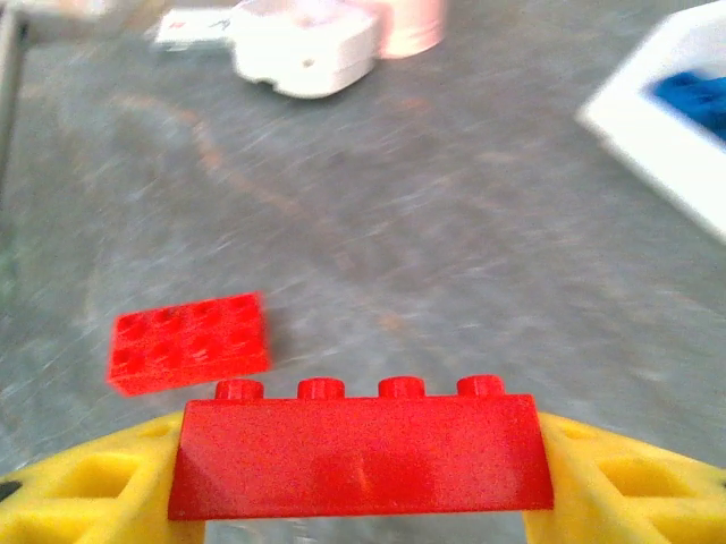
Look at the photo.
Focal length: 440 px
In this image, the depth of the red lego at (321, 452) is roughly 7.6 cm.
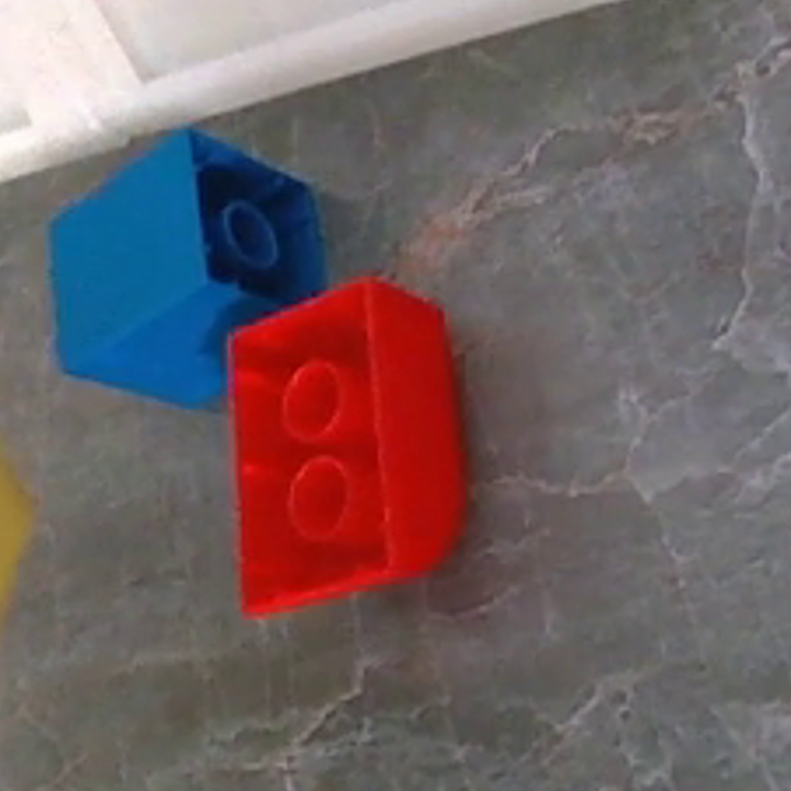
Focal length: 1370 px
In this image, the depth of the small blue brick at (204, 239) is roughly 22.9 cm.
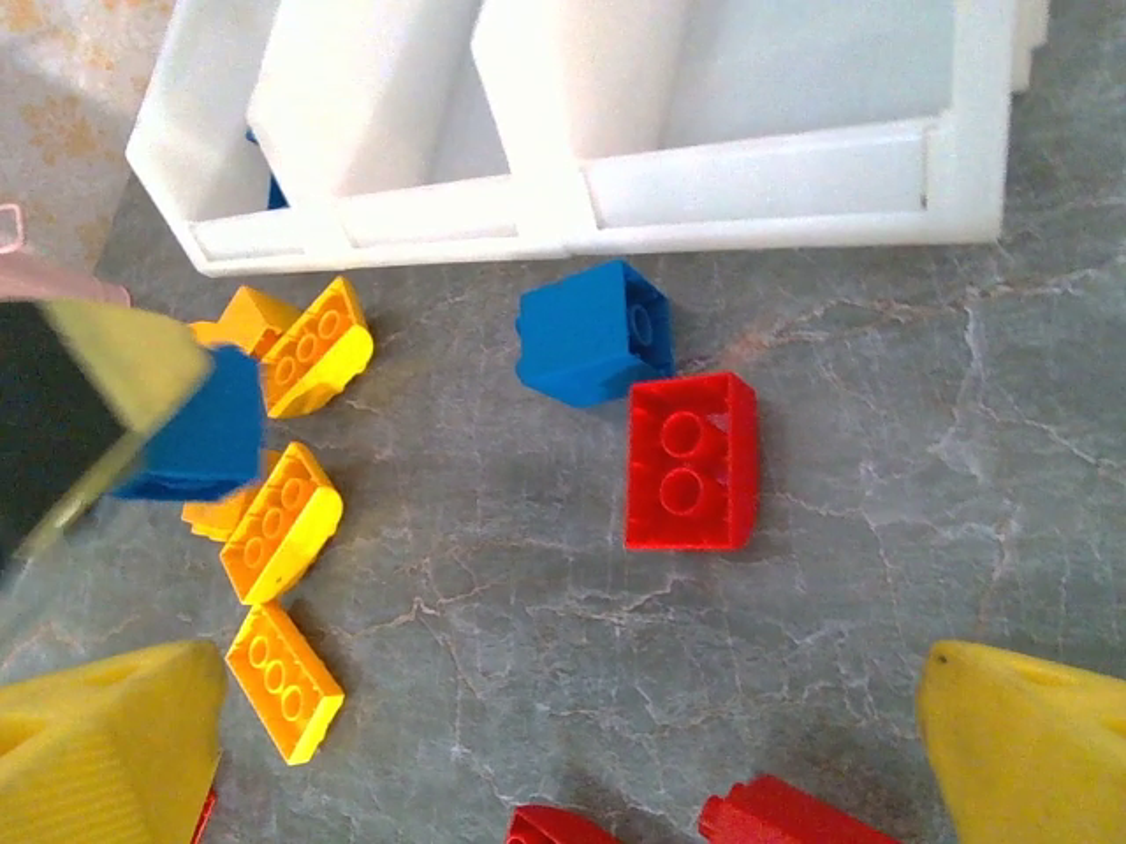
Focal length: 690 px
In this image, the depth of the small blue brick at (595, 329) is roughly 20.5 cm.
